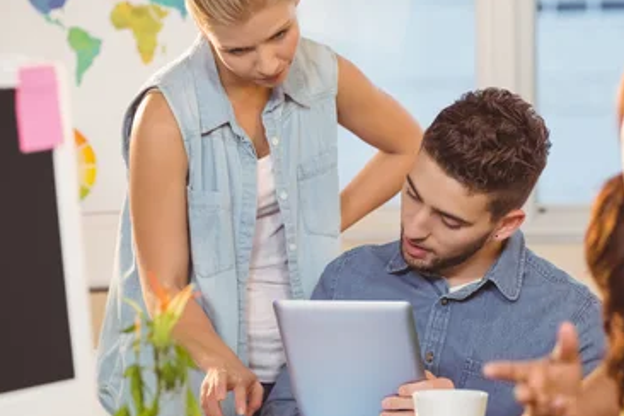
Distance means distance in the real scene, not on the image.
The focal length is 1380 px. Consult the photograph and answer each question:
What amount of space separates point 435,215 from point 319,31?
174cm

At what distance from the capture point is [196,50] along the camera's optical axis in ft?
8.48

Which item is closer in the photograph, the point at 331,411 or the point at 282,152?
the point at 331,411

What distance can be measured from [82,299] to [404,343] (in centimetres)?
66

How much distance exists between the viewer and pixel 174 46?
3857 mm

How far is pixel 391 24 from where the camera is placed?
12.8ft

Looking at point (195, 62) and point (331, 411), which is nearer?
point (331, 411)

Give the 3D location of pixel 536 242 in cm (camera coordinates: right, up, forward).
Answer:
(62, -10, 382)

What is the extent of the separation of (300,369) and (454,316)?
0.40 metres

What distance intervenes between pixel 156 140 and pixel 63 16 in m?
1.52

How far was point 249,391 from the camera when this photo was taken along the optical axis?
7.12ft

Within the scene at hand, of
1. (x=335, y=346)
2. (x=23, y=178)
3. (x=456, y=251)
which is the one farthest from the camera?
(x=456, y=251)

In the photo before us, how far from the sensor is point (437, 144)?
234cm

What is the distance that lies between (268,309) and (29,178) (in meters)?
1.26

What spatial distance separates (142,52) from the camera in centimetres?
387

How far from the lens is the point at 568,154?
3.86m

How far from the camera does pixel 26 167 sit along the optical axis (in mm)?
1358

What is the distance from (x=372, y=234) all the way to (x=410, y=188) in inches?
62.7

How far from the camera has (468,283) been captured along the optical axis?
2.35m

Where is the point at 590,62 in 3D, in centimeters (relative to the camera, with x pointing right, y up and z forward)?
(78, 41, 385)

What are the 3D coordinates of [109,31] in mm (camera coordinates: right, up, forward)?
(-561, 491, 3879)

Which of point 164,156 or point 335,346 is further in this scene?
point 164,156

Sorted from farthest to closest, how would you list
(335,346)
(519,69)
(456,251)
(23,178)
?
1. (519,69)
2. (456,251)
3. (335,346)
4. (23,178)
